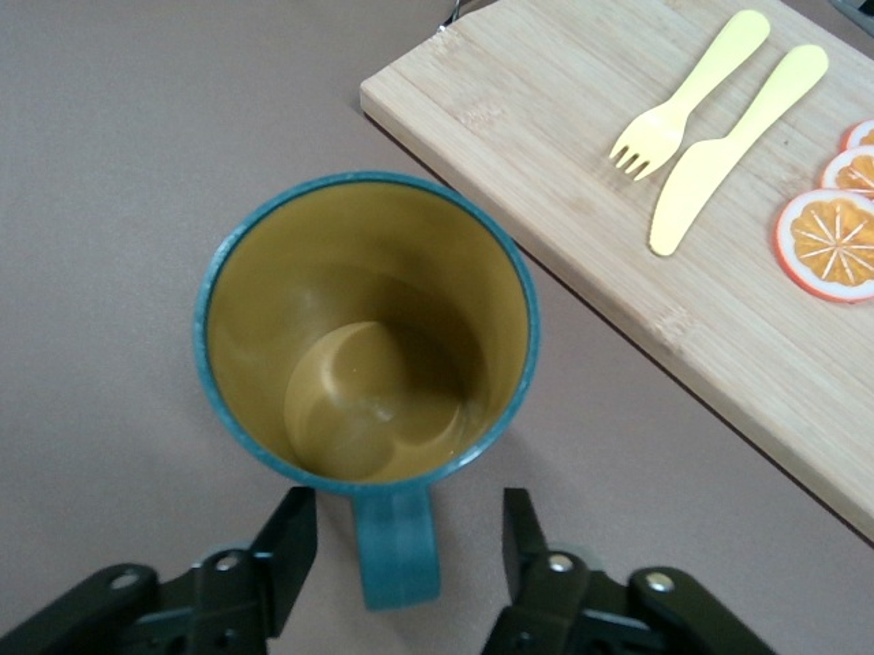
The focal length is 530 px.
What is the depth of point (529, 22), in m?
0.29
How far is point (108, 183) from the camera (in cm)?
24.1
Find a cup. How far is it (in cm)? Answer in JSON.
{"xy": [369, 319], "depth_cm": 22.3}
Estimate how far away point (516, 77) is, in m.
0.27
